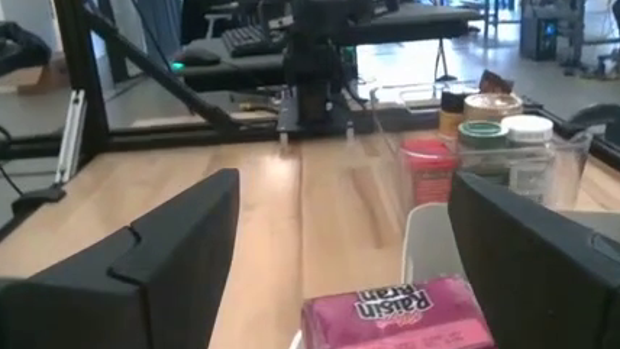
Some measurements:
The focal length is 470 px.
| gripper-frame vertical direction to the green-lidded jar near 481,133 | down |
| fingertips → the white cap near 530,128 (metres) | 0.358 |
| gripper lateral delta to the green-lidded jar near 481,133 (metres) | right: 0.141 |
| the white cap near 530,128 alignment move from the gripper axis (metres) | right: 0.185, then down: 0.107 |
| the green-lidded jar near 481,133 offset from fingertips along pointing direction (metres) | 0.284 |
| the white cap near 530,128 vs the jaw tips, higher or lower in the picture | higher |
